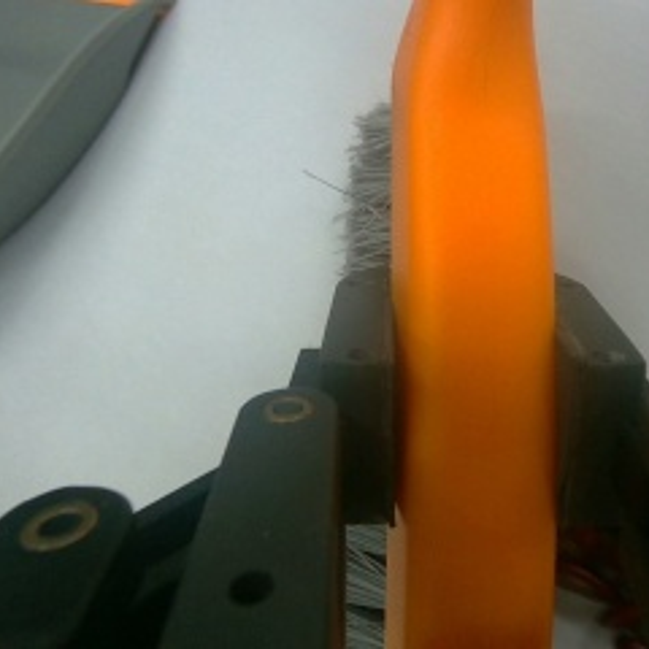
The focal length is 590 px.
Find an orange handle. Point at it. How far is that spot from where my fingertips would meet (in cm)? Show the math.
Where the fingertips would meet: pixel (459, 358), depth ~ 11.2 cm
Orange handle: pixel (471, 536), depth ~ 7.9 cm
Forward = object depth - fingertip depth = 7.9 - 11.2 = -3.3 cm
Right of the fingertips ~ -0.1 cm
Down from the fingertips ~ 2.2 cm
Total distance = sqrt(forward**2 + right**2 + down**2) = sqrt((-3.3)**2 + (-0.1)**2 + 2.2**2) = 4.0 cm
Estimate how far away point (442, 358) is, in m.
0.079
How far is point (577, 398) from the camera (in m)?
0.076
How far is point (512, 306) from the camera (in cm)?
7.9
